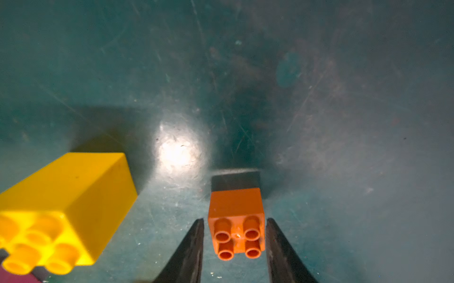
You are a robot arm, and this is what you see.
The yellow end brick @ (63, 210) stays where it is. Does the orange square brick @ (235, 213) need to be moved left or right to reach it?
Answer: left
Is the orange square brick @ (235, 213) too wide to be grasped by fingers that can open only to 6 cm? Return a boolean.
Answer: false
